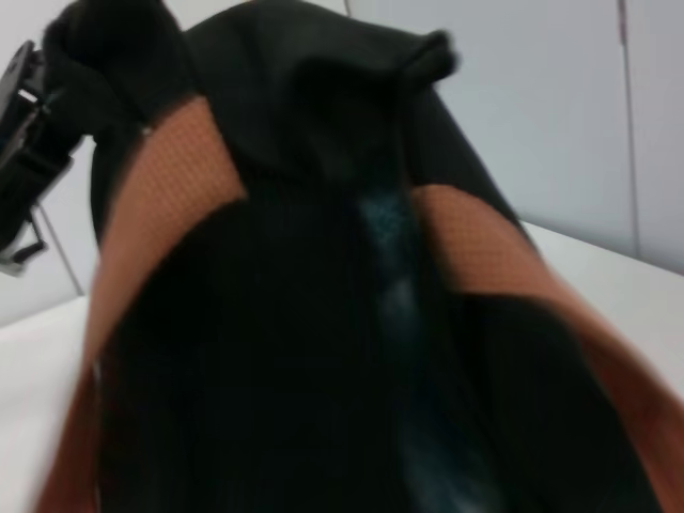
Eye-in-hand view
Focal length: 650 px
A string stretched from the surface at (43, 302) to the surface at (514, 53) would measure sixty centimetres.
distance from the surface at (48, 383) to the surface at (615, 82) is roughly sixty-one centimetres
Ranking the surface at (514, 53) and the surface at (43, 302) by depth, the farther comes out as the surface at (43, 302).
The camera depth at the surface at (48, 383) is sixty-six centimetres.
